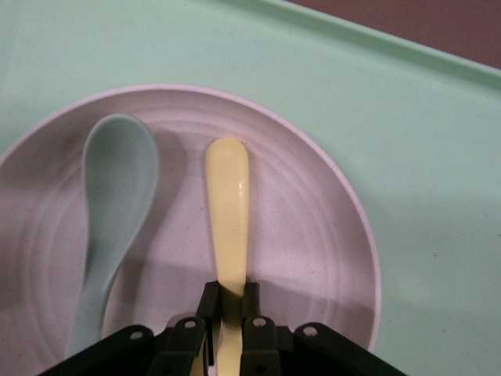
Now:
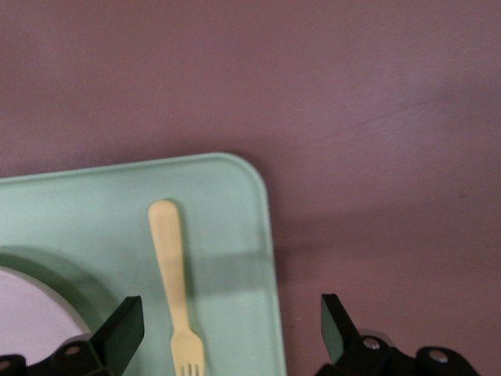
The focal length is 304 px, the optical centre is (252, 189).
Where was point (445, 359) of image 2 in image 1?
on the gripper
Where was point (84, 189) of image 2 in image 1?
[428, 92]
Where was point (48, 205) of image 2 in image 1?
[368, 91]
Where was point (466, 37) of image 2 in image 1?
out of view
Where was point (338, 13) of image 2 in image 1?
out of view
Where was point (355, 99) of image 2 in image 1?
out of view
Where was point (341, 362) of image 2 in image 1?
on the gripper
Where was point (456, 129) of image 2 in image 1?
out of view
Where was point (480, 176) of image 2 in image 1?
out of view
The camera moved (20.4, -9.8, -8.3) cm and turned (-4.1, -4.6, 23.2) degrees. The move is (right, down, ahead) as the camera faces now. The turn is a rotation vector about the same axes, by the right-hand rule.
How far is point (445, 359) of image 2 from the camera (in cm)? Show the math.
In image 1: it moves with the camera, so can't triangulate
Depth ≈ 9.2 cm
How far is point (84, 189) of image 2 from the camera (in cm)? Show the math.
In image 1: (428, 92)
Lens distortion: small
Corrected for the turn = (428, 92) rotated by (4.1, 4.6, -23.2) degrees = (406, -10)
Shift in x = 406 - 84 = 322 px
Pixels from centre = 406 - 252 = 154 px
Depth = (focal length · move right - pixels from centre · move ahead) / shift = (304 · 20.4 - 154 · (-8.3)) / 322 = (6201.6 - (-1278.2)) / 322 = 7479.8 / 322 = 23.2 cm
